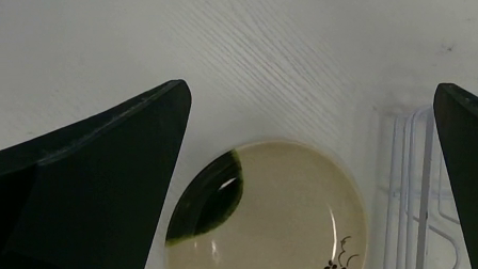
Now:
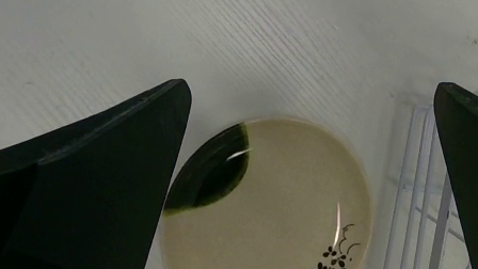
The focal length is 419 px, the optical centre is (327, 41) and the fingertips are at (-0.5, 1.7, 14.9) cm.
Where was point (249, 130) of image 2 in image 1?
[240, 156]
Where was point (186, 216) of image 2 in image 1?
[188, 244]
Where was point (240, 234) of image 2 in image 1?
[242, 256]
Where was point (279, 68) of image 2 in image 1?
[264, 94]
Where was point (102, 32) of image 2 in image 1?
[95, 78]
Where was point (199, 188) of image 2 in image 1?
[198, 217]
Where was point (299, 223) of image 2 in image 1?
[298, 241]
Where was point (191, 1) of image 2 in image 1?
[175, 40]
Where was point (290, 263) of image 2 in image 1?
out of view
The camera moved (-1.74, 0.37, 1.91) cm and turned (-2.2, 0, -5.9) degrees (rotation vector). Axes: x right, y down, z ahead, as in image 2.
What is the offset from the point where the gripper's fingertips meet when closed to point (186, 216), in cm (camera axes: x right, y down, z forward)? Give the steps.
In image 1: (188, 244)
Lens distortion: small
Without the rotation = (188, 244) rotated by (2.2, 0, 5.9) degrees = (171, 210)
Shift in x = 171 - 186 = -15 px
Pixels from centre = 171 - 327 = -156 px
Depth = (focal length * move right - pixels from centre * move ahead) / shift = (419 * (-1.74) - (-156) * 1.91) / (-15) = (-729.06 - (-297.96)) / (-15) = -431.1 / (-15) = 28.7 cm
Right of the camera: about -9.8 cm
Down from the camera: about 12.1 cm
Offset = (right, down, depth) - fingertips = (-9.8, 12.1, 28.7) - (-0.5, 1.7, 14.9) = (-9.3, 10.4, 13.8) cm
Between the fingers? no
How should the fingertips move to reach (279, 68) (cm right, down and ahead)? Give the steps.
In image 1: (264, 94)
Lens distortion: small
Without the rotation = (264, 94) rotated by (2.2, 0, 5.9) degrees = (260, 71)
Shift in x = 260 - 279 = -19 px
Pixels from centre = 260 - 327 = -67 px
Depth = (focal length * move right - pixels from centre * move ahead) / shift = (419 * (-1.74) - (-67) * 1.91) / (-19) = (-729.06 - (-127.97)) / (-19) = -601.09 / (-19) = 31.6 cm
Right of the camera = (x - centre x) * depth / focal length = (279 - 327) * 31.6 / 419 = -3.6 cm
Down from the camera = (y - centre y) * depth / focal length = (68 - 41) * 31.6 / 419 = 2.0 cm
Offset = (right, down, depth) - fingertips = (-3.6, 2.0, 31.6) - (-0.5, 1.7, 14.9) = (-3.1, 0.3, 16.7) cm
Between the fingers? no
